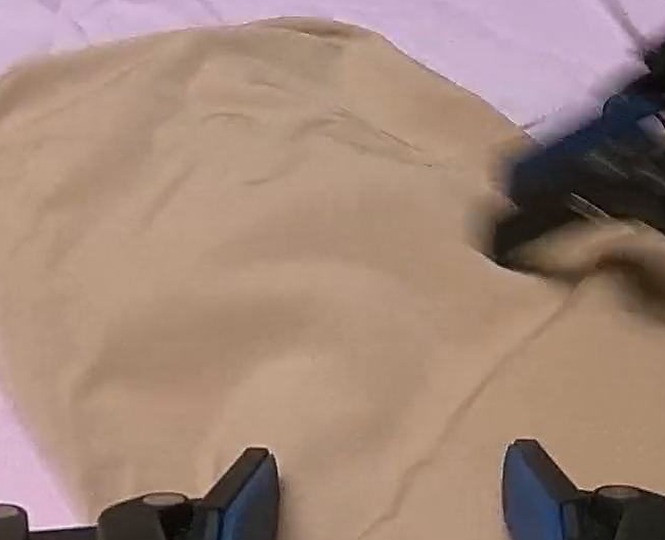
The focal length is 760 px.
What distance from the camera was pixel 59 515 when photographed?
234mm

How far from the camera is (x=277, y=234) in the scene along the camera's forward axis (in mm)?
225

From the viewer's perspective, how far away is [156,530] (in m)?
0.094

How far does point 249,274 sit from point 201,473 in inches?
2.30

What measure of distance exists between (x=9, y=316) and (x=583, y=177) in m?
0.182

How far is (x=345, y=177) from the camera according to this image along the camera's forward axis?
241 millimetres

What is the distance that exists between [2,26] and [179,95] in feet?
0.850

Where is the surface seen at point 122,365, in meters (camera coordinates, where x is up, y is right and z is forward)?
(-0.027, -0.060, 0.209)

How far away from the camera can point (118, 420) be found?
0.670 feet

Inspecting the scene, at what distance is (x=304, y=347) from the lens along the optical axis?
0.673ft

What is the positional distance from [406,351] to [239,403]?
47mm

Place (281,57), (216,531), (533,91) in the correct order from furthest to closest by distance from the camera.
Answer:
(533,91) > (281,57) > (216,531)

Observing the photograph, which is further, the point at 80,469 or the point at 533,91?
the point at 533,91

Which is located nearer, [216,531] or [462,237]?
[216,531]

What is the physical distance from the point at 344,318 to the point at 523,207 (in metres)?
0.059

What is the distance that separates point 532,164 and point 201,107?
0.135m

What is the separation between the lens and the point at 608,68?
450 millimetres

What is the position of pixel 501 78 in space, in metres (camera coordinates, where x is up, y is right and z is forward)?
(0.115, 0.100, 0.435)

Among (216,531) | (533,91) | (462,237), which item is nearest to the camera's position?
(216,531)

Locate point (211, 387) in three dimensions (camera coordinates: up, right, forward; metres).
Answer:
(-0.032, -0.033, 0.205)

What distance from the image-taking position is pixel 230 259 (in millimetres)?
220

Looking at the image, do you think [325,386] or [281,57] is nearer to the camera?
[325,386]

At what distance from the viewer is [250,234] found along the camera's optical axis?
22.5 cm
